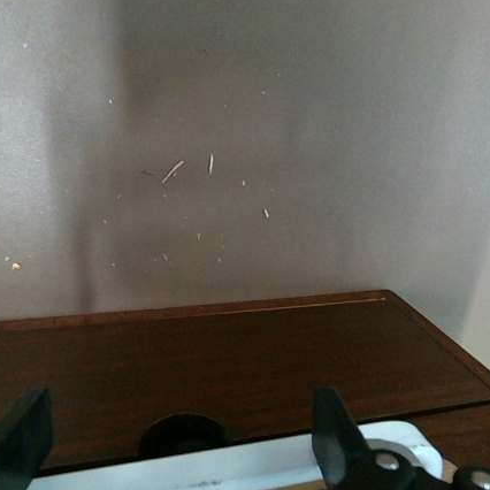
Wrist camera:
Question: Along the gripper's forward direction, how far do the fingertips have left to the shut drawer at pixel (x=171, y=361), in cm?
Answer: approximately 8.0 cm

